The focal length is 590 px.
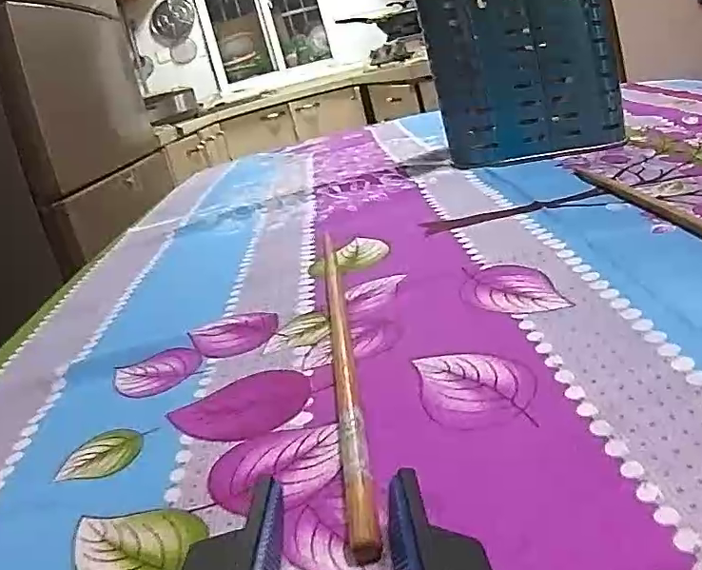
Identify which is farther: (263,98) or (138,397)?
(263,98)

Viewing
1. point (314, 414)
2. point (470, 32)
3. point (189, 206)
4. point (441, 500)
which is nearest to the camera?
point (441, 500)

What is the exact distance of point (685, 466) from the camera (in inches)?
4.61

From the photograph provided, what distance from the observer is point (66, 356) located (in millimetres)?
273

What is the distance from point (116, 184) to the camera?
104.5 centimetres

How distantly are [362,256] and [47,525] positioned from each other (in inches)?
7.86

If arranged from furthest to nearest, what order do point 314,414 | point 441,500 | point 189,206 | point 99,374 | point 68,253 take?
point 68,253 > point 189,206 > point 99,374 > point 314,414 > point 441,500

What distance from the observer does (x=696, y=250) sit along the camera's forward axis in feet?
0.717

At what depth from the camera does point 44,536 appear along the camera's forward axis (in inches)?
5.70

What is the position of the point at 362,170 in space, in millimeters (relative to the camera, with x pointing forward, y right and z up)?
(518, 11, 102)

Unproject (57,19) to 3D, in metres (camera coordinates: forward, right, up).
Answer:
(0.903, -0.530, 0.501)

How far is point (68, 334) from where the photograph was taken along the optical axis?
1.003ft

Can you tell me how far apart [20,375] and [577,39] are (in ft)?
1.393

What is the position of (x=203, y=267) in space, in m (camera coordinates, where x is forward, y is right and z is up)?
(0.355, -0.091, 0.011)

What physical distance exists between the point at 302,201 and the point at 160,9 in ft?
11.189

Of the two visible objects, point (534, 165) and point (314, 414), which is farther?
point (534, 165)

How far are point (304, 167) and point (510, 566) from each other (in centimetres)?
53.5

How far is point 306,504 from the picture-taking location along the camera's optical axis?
0.140 m

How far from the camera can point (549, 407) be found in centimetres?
15.3

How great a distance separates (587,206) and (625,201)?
2.3cm

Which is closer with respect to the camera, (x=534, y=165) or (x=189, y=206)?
(x=534, y=165)

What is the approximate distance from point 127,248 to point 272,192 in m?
0.140

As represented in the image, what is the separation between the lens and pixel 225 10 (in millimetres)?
3392
